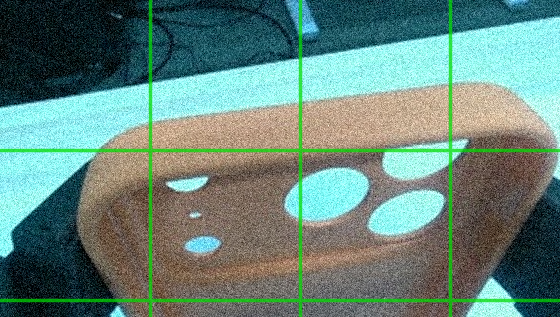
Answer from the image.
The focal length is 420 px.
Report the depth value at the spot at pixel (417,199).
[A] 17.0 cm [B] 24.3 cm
B
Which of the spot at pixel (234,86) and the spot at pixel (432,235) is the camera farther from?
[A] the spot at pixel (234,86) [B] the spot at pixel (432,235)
A
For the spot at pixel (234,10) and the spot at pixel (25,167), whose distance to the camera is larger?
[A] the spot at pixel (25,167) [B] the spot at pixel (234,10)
B
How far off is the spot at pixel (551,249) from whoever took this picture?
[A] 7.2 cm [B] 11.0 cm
A
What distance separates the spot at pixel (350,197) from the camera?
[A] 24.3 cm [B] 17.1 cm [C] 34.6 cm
A
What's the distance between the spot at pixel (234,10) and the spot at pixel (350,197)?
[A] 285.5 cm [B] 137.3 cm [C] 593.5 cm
B
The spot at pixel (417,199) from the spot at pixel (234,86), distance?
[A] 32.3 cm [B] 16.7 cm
B
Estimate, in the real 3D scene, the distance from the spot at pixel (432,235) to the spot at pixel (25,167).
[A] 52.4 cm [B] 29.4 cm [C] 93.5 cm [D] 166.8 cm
B
